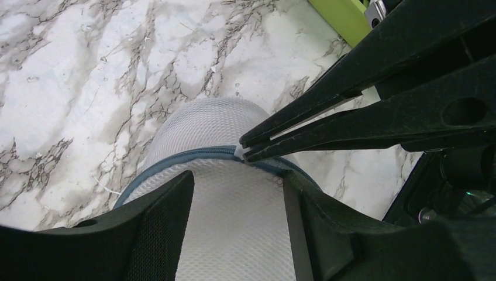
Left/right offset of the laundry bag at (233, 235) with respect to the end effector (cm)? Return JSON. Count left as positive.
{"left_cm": 0.3}
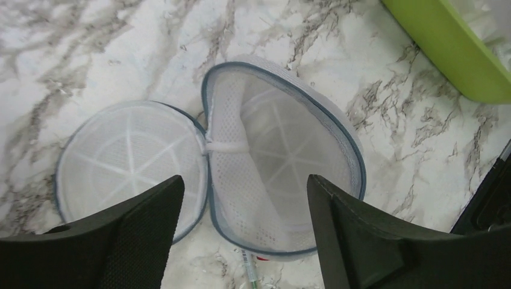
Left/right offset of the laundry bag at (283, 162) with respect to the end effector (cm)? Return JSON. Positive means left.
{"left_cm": -3.9}
